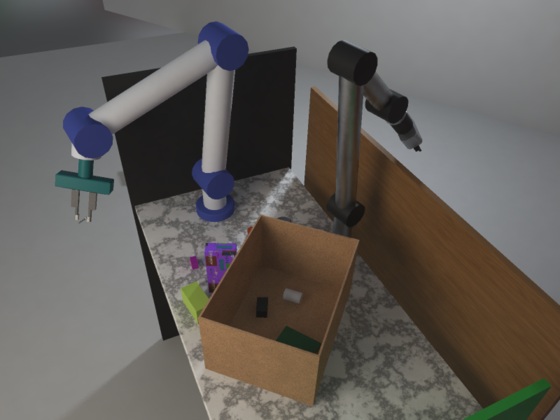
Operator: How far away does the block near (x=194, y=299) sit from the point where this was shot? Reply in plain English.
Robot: The z-distance from the camera to the block near (x=194, y=299) is 1.38 meters.
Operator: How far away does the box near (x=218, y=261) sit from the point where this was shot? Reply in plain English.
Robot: The z-distance from the camera to the box near (x=218, y=261) is 1.38 meters.
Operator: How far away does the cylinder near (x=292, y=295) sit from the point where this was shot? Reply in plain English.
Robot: The z-distance from the camera to the cylinder near (x=292, y=295) is 1.43 meters.
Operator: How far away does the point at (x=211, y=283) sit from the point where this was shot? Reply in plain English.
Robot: The z-distance from the camera to the point at (x=211, y=283) is 1.45 meters.
